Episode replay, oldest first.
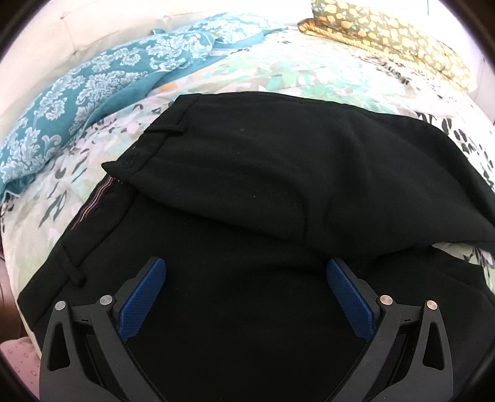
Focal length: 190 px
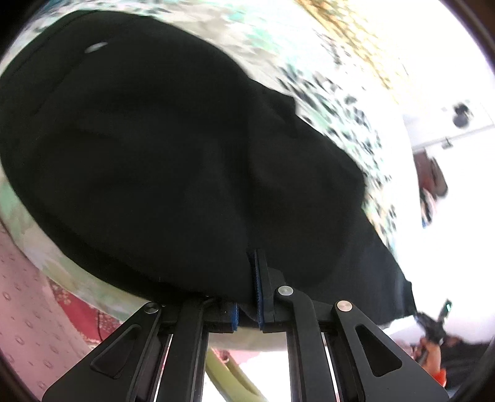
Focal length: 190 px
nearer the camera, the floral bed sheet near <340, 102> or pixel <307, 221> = Pixel <307, 221>.
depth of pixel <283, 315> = 64 mm.
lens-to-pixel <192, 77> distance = 128 mm.
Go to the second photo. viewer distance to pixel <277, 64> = 244 mm.
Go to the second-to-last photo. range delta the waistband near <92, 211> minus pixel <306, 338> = 47 mm.
